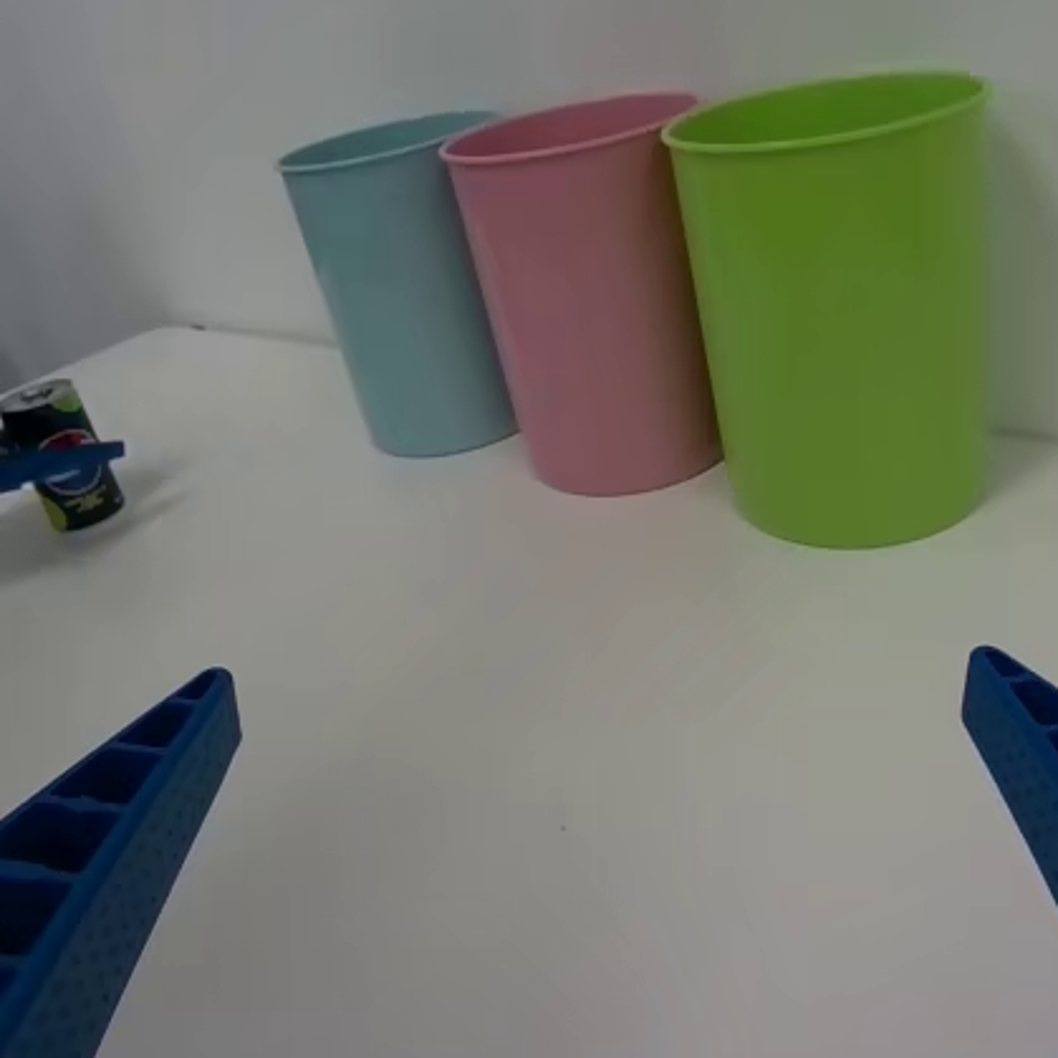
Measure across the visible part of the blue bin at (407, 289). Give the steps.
True size ~ 25.1 cm
Edges: (384, 125), (442, 456)
Size in pixels = sqrt((442 - 384)**2 + (456 - 125)**2) = 336 px
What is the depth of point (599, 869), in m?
0.386
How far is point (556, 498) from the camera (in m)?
0.643
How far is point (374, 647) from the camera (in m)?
0.540
